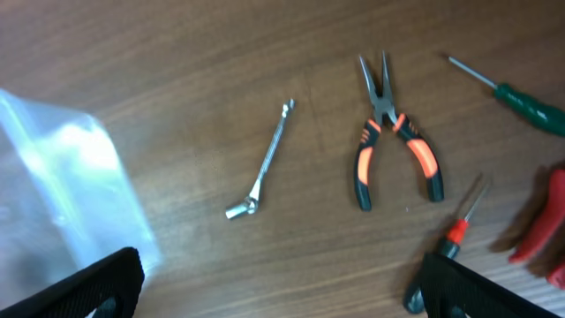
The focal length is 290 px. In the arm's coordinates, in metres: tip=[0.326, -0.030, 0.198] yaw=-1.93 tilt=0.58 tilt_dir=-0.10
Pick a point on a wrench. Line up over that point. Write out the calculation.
Wrench: at (262, 165)
Where the gripper would land: (313, 216)
Offset right in the image: about -0.055 m
Offset up in the image: about 0.054 m
Image right, in the arm's axes = (cos(yaw), sin(yaw)) = (cos(-1.93), sin(-1.93)) = (-0.352, -0.936)
Image up, in the arm's axes = (-sin(yaw), cos(yaw)) = (0.936, -0.352)
Move = offset right * image right + offset up * image up = -0.055 * (-0.352, -0.936) + 0.054 * (0.936, -0.352) = (0.070, 0.032) m
New position = tip + move = (0.326, -0.030) + (0.070, 0.032) = (0.396, 0.002) m
Length of the move = sqrt(0.070^2 + 0.032^2) = 0.077 m
Already lined up (within 0.02 m)? 0.077 >= 0.02, so no
